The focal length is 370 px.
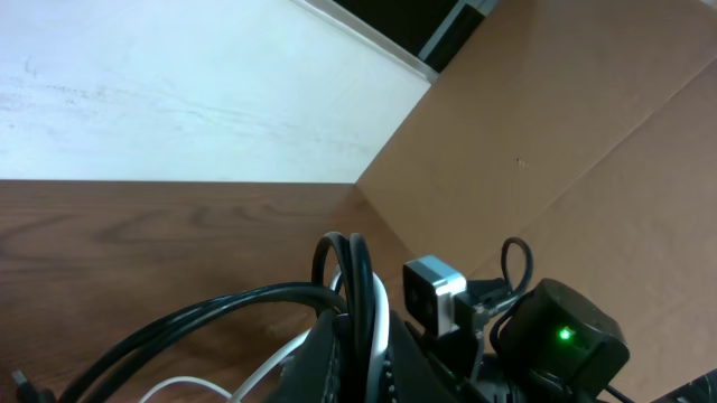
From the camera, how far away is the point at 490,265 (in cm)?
88.4

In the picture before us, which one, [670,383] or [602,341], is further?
[670,383]

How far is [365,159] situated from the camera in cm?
102.4

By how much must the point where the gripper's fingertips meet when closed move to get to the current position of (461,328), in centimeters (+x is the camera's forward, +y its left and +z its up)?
(13.8, -6.5, -4.8)

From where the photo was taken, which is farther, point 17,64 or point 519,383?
point 17,64

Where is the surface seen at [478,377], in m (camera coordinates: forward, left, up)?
(0.257, -0.084, -0.125)

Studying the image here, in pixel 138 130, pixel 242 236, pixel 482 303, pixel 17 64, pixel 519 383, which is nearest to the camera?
pixel 482 303

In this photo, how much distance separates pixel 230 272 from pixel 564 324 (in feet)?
1.525

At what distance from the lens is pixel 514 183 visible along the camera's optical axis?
0.838m

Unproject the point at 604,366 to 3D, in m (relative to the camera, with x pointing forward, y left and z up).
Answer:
(0.243, -0.164, -0.111)

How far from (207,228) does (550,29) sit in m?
0.797

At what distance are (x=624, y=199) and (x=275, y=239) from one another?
2.284ft

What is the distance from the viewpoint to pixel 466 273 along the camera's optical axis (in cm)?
91.7

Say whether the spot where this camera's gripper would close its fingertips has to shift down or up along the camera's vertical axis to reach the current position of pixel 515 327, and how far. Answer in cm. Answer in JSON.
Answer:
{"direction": "down", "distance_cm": 6.0}

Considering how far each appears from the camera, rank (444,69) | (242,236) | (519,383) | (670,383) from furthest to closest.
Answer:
(444,69) > (670,383) > (242,236) > (519,383)

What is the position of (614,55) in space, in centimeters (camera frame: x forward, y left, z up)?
(71.4, -50.2, 29.1)

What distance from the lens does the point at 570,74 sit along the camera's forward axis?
75.9cm

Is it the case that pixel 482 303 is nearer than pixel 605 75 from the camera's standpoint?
Yes

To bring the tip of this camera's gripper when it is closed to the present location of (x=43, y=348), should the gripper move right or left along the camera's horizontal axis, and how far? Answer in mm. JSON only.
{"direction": "left", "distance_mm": 307}

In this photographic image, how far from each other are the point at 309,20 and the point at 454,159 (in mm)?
506

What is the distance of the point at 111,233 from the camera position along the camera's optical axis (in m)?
0.482

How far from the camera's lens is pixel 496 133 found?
853 mm

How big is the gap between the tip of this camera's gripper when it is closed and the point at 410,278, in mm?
158

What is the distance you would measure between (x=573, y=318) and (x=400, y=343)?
0.222 metres

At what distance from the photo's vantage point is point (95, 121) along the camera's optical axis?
0.463 m

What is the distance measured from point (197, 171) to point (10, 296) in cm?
32.5

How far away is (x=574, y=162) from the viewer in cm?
76.7
